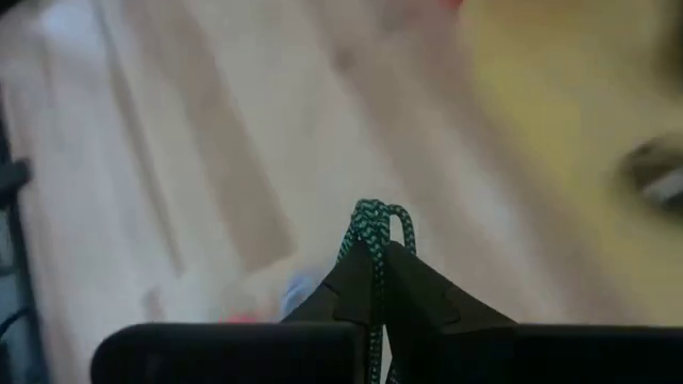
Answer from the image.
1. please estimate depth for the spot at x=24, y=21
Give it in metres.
0.377
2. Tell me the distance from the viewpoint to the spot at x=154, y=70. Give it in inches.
12.5
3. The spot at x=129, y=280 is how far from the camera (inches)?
11.0
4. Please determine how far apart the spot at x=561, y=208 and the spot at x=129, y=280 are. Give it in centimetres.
32.0
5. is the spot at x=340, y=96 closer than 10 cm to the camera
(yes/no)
no
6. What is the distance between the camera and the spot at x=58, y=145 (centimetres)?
32.8
